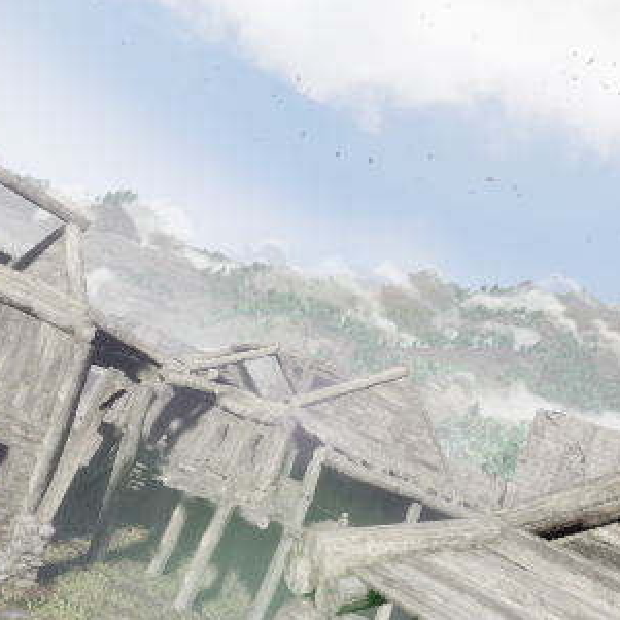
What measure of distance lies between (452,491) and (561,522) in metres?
17.6

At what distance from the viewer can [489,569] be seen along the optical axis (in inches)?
205

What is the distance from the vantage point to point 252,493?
66.7ft

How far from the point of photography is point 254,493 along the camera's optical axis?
20328 mm

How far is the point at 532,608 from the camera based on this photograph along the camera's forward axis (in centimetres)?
455

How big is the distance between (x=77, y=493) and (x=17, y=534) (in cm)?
1053

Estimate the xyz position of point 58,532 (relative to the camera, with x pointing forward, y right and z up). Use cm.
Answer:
(1899, -689, -629)

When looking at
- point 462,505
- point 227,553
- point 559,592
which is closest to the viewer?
point 559,592

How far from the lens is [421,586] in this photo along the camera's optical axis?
15.2ft

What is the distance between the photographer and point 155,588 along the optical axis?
17.6m

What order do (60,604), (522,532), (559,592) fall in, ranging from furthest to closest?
1. (60,604)
2. (522,532)
3. (559,592)

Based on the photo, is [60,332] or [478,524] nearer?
[478,524]

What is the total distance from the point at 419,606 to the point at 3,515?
14.3 metres

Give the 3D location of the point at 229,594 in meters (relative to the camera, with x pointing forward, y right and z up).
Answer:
(19.58, -2.26, -8.48)

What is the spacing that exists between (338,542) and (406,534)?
30.6 inches

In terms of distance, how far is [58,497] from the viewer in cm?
1464

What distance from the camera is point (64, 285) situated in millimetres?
18889

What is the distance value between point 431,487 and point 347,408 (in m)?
3.91

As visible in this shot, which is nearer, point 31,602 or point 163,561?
point 31,602

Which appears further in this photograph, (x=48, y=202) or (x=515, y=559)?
(x=48, y=202)

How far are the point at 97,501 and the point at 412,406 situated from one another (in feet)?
37.7

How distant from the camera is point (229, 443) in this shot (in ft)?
75.7

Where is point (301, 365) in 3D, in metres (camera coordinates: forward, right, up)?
(46.61, -0.31, -4.10)
